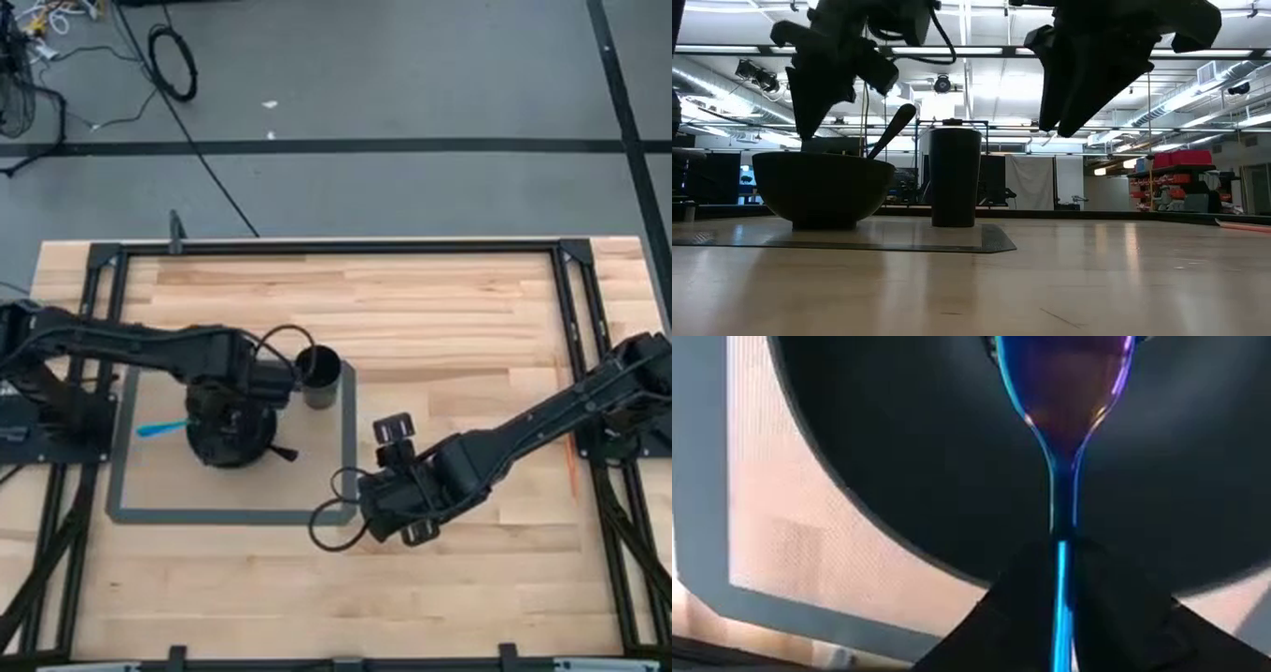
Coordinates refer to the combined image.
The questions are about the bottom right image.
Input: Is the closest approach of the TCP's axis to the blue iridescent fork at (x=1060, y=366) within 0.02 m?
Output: No
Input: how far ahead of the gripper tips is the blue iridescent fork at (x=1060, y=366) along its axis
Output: Around 0.6 cm forward.
